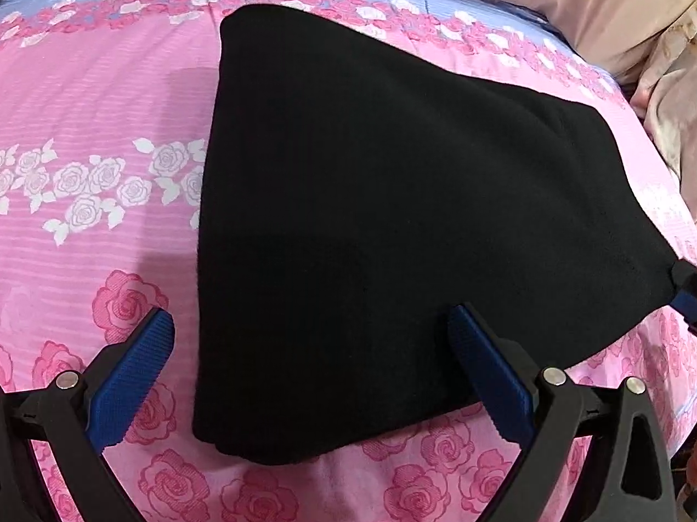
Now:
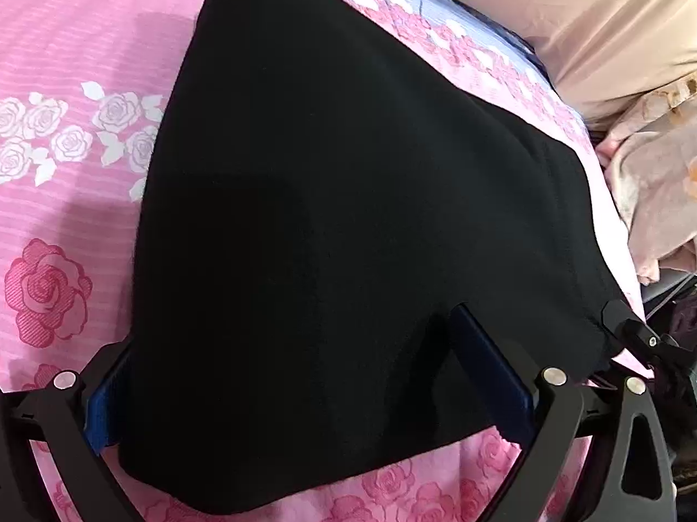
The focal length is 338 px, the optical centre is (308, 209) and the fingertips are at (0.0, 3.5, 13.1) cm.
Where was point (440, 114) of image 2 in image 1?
[452, 112]
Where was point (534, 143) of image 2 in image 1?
[551, 113]
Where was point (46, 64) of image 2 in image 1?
[97, 130]
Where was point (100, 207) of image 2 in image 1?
[167, 238]
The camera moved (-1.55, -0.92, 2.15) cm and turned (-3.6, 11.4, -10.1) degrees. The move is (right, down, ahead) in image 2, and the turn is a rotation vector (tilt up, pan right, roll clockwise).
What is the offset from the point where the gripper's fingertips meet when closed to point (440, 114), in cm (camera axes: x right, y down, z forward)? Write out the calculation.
Match in image 1: (452, 112)
Lens distortion: too large to triangulate
Depth by eye ≈ 15.3 cm
Right of the camera ≈ 6.5 cm
Down from the camera ≈ -4.7 cm
From the fingertips = (right, down, depth) - fingertips = (6.5, -4.7, 15.3) - (0.0, 3.5, 13.1) = (6.5, -8.2, 2.2) cm
Would closing now pinch that exact spot? no
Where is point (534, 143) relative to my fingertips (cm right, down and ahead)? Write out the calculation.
Match in image 1: (551, 113)
Lens distortion: too large to triangulate
Depth by eye ≈ 19.0 cm
Right of the camera ≈ 15.5 cm
Down from the camera ≈ -4.5 cm
From the fingertips = (right, down, depth) - fingertips = (15.5, -4.5, 19.0) - (0.0, 3.5, 13.1) = (15.5, -8.0, 5.9) cm
Would closing now pinch that exact spot? no
